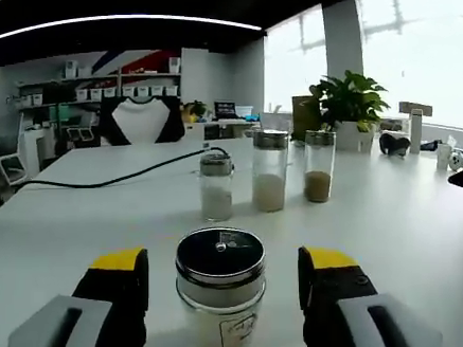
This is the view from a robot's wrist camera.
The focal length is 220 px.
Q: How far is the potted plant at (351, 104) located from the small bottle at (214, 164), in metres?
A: 0.809 m
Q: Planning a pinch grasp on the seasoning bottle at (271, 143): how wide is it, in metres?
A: 0.049 m
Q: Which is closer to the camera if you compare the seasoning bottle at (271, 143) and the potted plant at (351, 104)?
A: the seasoning bottle
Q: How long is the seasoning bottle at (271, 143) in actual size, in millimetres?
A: 123 mm
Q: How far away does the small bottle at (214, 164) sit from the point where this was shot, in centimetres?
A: 29.2 cm
